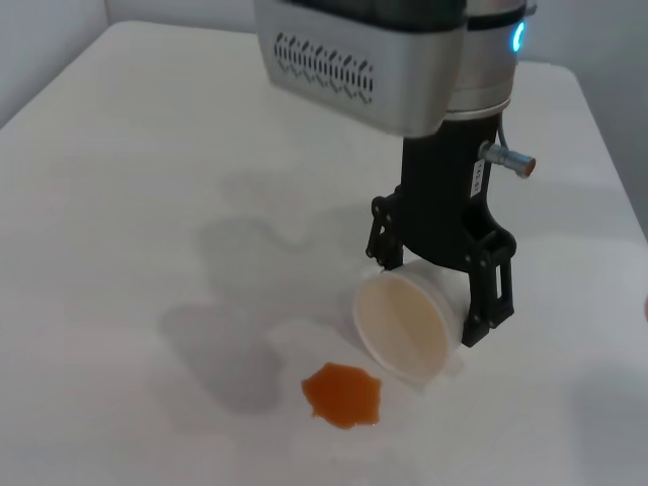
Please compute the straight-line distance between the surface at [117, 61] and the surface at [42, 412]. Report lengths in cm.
Estimated: 48.0 cm.

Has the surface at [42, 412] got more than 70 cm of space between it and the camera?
No.

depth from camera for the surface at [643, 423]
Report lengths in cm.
Roughly 38.0 cm.

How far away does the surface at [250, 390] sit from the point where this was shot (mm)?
381 mm from the camera.

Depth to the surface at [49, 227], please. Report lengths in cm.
The surface at [49, 227] sits about 48.7 cm away.

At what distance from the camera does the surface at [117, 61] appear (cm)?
Around 71.9 cm.

